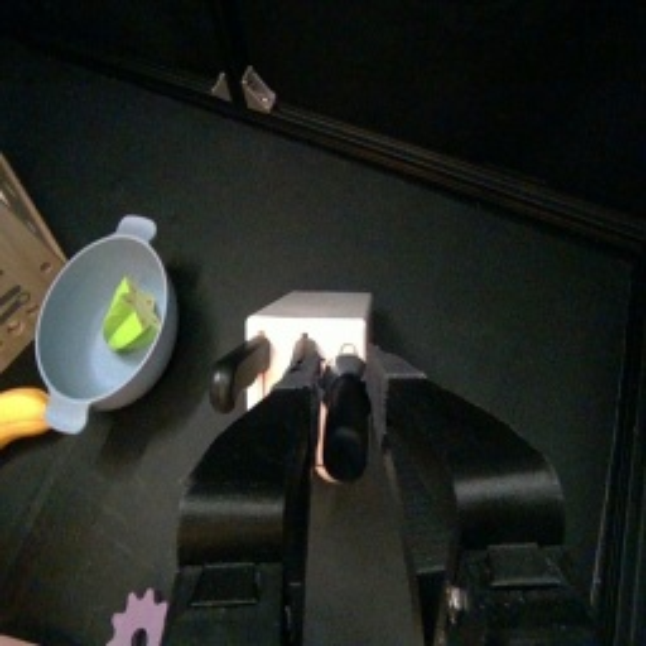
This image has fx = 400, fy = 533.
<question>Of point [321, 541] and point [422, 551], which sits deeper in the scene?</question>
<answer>point [321, 541]</answer>
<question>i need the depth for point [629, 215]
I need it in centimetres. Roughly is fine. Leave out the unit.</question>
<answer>34</answer>
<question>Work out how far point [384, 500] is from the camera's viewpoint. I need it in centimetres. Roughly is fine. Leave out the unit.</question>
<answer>32</answer>
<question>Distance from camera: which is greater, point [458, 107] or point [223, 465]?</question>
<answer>point [458, 107]</answer>
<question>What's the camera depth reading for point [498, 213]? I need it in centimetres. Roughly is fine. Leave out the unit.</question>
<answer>38</answer>
